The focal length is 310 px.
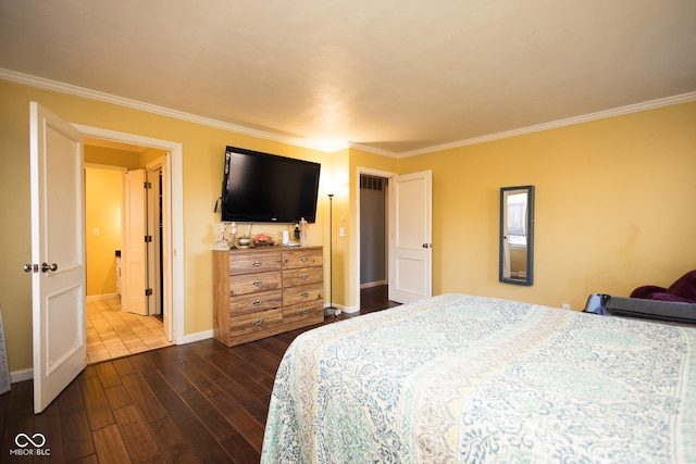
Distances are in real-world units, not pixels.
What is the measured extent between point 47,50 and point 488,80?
337cm

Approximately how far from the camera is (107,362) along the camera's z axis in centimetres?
293

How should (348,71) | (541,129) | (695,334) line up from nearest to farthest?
(695,334) → (348,71) → (541,129)

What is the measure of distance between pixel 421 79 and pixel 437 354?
2284mm

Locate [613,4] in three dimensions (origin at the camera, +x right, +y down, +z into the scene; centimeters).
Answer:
(151, -129, 174)

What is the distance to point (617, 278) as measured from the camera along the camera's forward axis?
3.30 metres

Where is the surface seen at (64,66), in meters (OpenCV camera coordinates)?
(-2.21, -1.29, 2.40)

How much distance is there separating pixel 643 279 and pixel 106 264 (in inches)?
301

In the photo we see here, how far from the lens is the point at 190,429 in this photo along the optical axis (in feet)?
6.40

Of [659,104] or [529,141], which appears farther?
[529,141]

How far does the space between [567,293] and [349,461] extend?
11.8ft

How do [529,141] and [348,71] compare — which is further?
[529,141]

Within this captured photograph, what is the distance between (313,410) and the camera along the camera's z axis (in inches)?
50.0

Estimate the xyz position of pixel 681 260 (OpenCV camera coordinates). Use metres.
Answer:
(3.21, 0.27, 2.96)

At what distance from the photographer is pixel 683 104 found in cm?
296

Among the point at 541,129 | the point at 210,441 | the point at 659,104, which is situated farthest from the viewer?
the point at 541,129

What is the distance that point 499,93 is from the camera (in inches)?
114

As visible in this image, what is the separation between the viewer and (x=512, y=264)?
399 centimetres

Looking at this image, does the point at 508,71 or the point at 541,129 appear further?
the point at 541,129

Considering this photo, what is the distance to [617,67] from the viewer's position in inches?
95.7

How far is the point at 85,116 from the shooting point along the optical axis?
9.31ft

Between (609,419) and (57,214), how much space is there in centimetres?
334

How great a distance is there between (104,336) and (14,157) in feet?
7.03
